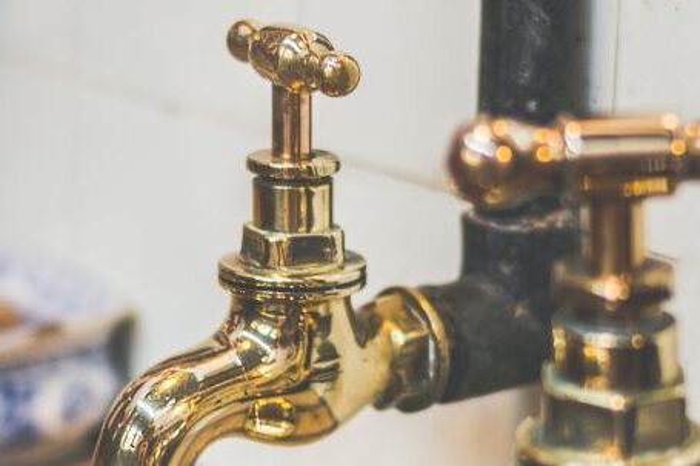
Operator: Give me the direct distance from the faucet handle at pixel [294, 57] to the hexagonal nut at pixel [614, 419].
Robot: The distance is about 13.5 cm.
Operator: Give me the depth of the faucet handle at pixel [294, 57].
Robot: I'd estimate 51.7 cm.
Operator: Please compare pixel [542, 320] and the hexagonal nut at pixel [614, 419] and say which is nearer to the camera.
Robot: The hexagonal nut at pixel [614, 419] is nearer the lens.
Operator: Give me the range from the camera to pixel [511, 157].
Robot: Maybe 43.6 cm.
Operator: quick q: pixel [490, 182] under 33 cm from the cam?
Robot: no
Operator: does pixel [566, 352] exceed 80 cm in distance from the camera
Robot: no
